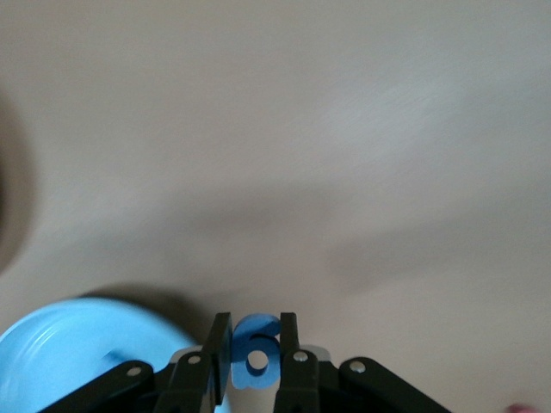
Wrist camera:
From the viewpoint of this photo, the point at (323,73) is 22.3 cm away.
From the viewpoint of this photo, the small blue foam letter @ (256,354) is 15.2 cm away.
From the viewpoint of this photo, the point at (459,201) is 22.6 cm away.
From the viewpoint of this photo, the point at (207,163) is 23.6 cm away.
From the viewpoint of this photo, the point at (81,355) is 25.1 cm away.
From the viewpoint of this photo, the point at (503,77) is 21.5 cm away.
